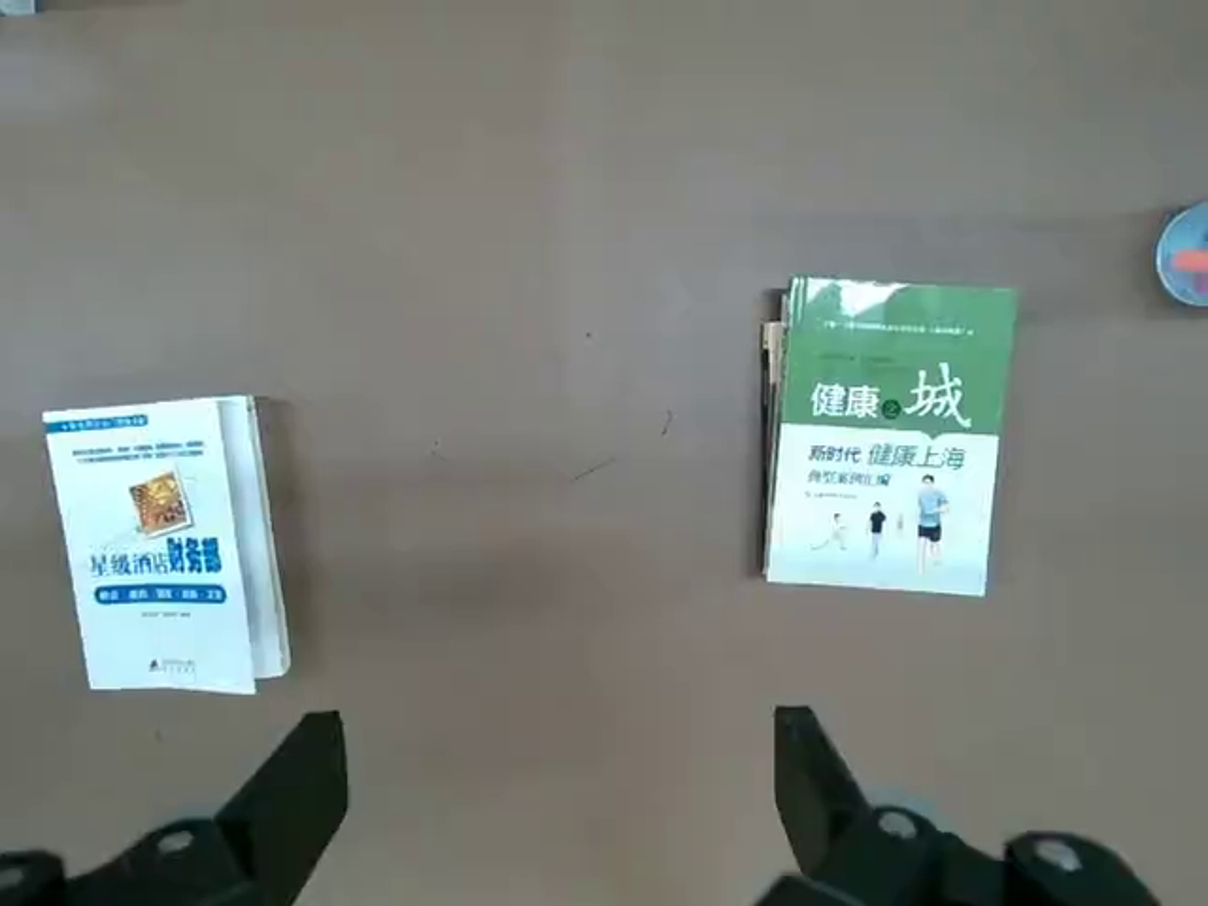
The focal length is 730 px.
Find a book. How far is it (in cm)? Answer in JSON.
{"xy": [161, 486], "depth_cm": 58.4}
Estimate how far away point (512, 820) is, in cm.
64.9
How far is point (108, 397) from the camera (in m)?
0.61
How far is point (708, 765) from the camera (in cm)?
64.1
